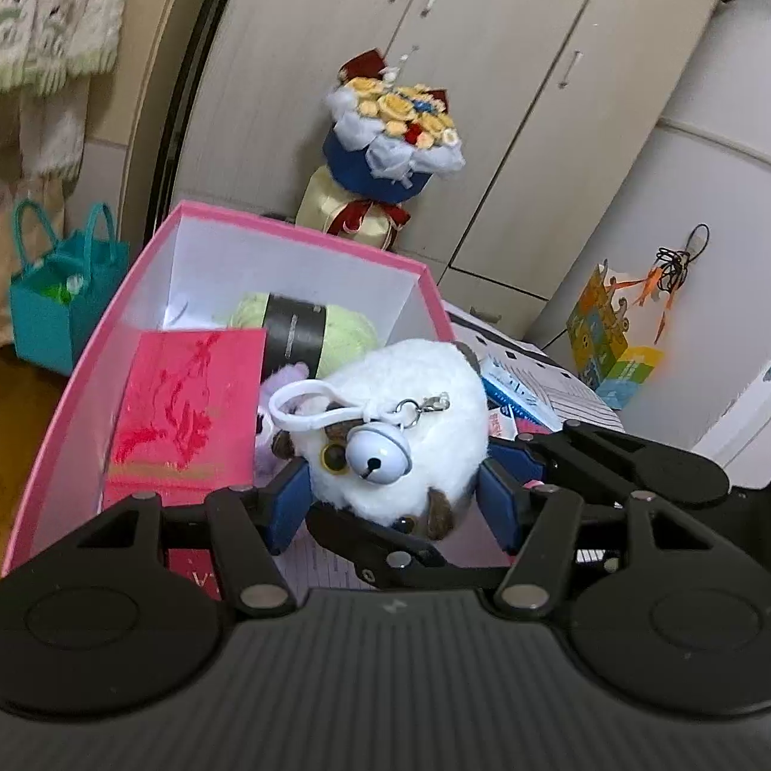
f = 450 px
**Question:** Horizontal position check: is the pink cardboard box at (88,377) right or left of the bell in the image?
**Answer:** Left

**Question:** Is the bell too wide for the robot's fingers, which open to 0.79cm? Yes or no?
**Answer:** Yes

